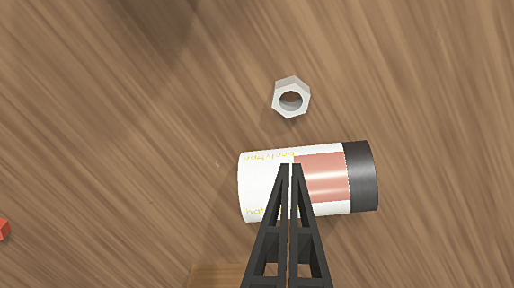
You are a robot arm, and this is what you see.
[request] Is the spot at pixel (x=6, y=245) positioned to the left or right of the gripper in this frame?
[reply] left
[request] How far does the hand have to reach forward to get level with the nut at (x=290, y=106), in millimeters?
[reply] 50
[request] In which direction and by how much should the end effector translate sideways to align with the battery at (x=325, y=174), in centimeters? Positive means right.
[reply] 1.5
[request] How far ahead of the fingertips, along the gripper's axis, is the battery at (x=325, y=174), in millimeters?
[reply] 27
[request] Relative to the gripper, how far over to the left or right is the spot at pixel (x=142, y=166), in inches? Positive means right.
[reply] -3.1
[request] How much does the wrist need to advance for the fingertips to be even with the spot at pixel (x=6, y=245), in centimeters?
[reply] 4.7
